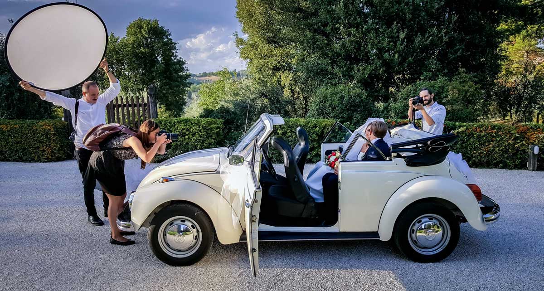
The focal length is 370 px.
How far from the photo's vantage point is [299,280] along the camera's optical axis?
3.61 m

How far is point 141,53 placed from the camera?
3072 centimetres

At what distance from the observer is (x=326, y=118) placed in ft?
35.1

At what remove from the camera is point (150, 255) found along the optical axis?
4191 millimetres

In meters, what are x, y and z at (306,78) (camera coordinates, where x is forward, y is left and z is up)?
(16.14, -1.51, 2.94)

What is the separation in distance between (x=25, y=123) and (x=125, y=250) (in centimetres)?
797

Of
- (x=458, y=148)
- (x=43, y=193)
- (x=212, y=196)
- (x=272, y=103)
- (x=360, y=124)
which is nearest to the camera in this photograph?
(x=212, y=196)

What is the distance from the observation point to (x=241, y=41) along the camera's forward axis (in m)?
27.9

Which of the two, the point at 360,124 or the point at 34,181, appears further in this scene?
the point at 360,124

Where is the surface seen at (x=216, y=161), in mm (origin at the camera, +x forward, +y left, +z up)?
(4195, 635, -177)

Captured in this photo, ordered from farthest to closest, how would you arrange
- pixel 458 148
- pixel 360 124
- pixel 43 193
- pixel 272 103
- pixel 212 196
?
pixel 272 103
pixel 360 124
pixel 458 148
pixel 43 193
pixel 212 196

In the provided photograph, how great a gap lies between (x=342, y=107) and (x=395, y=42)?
531cm

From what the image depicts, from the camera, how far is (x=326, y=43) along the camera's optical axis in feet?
49.4

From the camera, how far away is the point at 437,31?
1374 centimetres

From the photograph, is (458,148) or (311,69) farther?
(311,69)

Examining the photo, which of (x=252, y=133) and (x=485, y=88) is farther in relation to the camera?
(x=485, y=88)

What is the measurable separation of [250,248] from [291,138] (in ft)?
21.7

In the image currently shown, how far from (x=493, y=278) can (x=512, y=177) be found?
5281 mm

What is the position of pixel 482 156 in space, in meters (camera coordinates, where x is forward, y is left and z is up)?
(8.95, -5.09, -0.26)

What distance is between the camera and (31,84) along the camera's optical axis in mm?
4227

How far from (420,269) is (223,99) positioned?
14714 millimetres

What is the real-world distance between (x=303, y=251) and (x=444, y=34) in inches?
497

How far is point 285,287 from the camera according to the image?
3.49 meters
